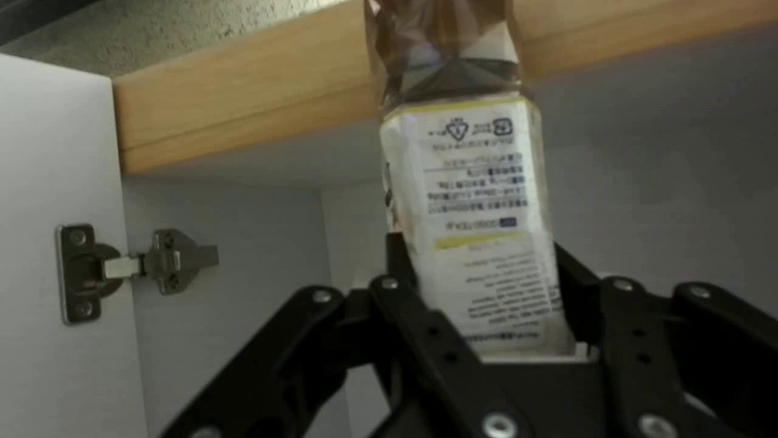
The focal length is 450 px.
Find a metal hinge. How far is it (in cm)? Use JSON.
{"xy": [95, 268], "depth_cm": 28.3}
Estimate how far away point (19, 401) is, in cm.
24.2
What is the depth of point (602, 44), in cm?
19.9
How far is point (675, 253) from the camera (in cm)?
41.9
